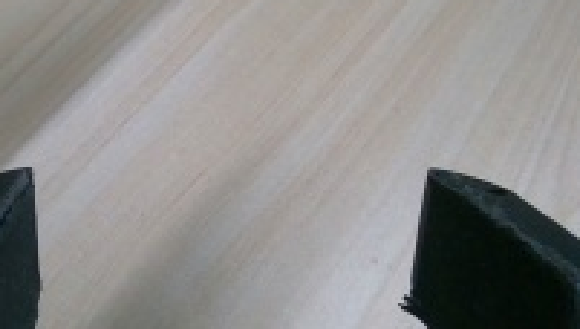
Pick the farther one: the spot at pixel (113, 33) or the spot at pixel (96, 313). Answer in a sentence. Answer: Measured from the camera, the farther of the spot at pixel (113, 33) and the spot at pixel (96, 313) is the spot at pixel (113, 33).
does the spot at pixel (47, 258) exceed 100mm in distance from the camera Answer: Yes.
What's the distance from my viewpoint to the spot at pixel (128, 53)? Roughly is fine. Answer in a sentence. Answer: The estimated depth of the spot at pixel (128, 53) from the camera is 182mm.
What distance is the spot at pixel (249, 99) from the camera at? Roughly is fine. Tell me briefly. Answer: The spot at pixel (249, 99) sits 191mm from the camera.
For the spot at pixel (27, 258) and the spot at pixel (315, 194), whose distance to the camera is larger? Answer in a sentence. Answer: In terms of distance to the camera, between the spot at pixel (27, 258) and the spot at pixel (315, 194) the larger belongs to the spot at pixel (315, 194).
The spot at pixel (315, 194) and the spot at pixel (96, 313): distance? Roughly is fine. Answer in a sentence. Answer: The 3D distance between the spot at pixel (315, 194) and the spot at pixel (96, 313) comes to 71mm.
Let me check the distance from the spot at pixel (128, 53) to the spot at pixel (249, 99). Roughly is fine. Answer in a sentence. Answer: The spot at pixel (128, 53) and the spot at pixel (249, 99) sit about 39mm from each other.
